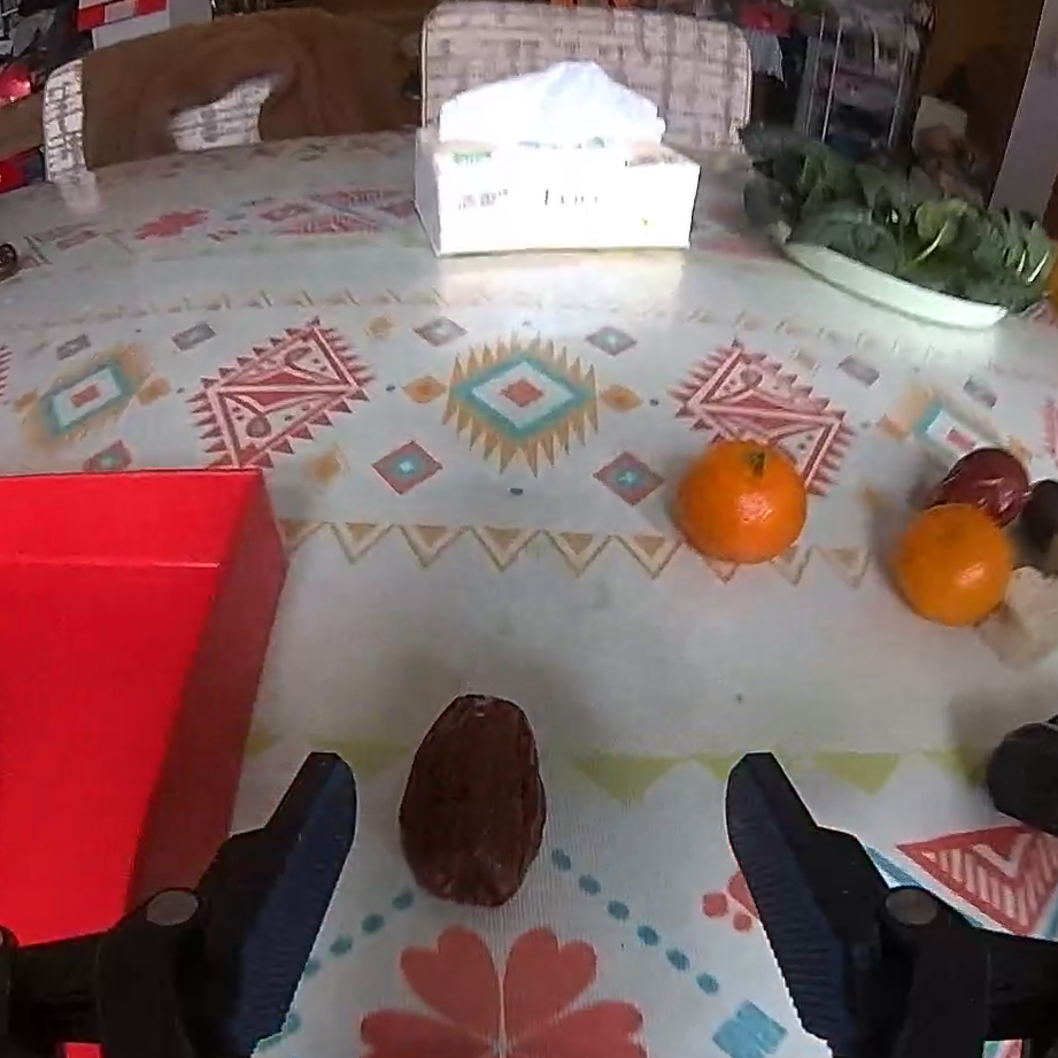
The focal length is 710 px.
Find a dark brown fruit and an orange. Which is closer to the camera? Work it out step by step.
Dark brown fruit: pixel (471, 818), depth ~ 12.5 cm
Orange: pixel (739, 496), depth ~ 18.3 cm
Depths: 12.5 < 18.3
Closer to the camera: dark brown fruit
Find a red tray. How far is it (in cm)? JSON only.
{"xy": [56, 647], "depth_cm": 16.3}
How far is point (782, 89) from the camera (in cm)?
306.0
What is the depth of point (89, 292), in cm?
31.6
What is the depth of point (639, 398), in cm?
25.7
